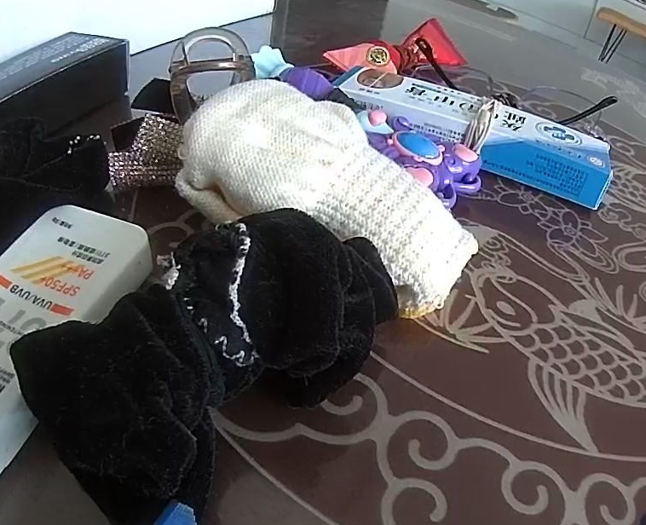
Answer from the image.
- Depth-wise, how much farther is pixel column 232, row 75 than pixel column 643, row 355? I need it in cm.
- 3.9 cm
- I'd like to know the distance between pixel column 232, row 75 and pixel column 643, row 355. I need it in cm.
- 19.4 cm
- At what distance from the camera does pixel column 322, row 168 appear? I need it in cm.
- 16.1 cm
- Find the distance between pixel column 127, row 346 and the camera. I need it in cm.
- 10.6 cm
